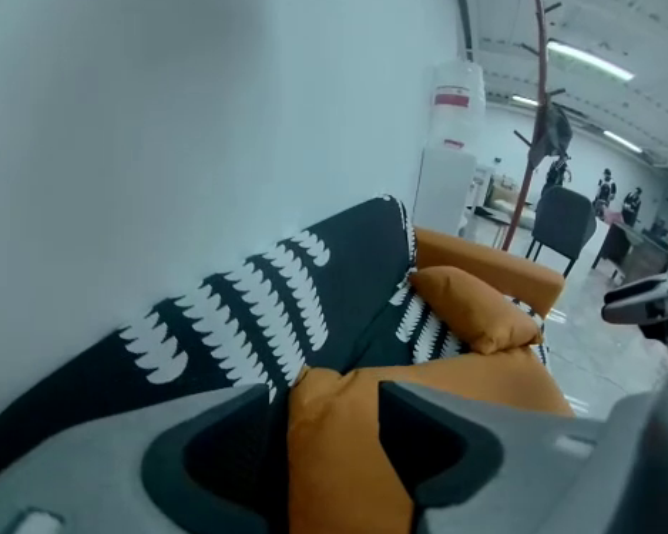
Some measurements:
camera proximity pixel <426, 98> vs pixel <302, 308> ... pixel <302, 308>
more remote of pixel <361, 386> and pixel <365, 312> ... pixel <365, 312>
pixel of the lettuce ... not in frame
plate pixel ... can't see any plate
